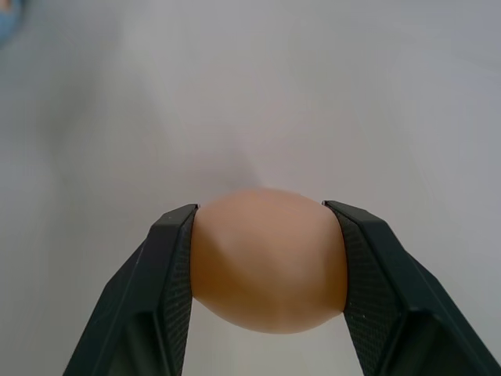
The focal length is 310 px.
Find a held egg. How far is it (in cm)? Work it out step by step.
Position in the image: (268, 259)
Edge pixels: (268, 189), (268, 332)
Size in pixels = 332 − 189 = 143 px
Actual size ≈ 3.8 cm
Distance = focal length × actual size / size in pixels = 310 × 3.8 / 143 = 8.2 cm
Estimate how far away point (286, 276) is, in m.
0.075
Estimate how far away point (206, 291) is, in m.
0.080
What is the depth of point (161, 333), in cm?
6.0
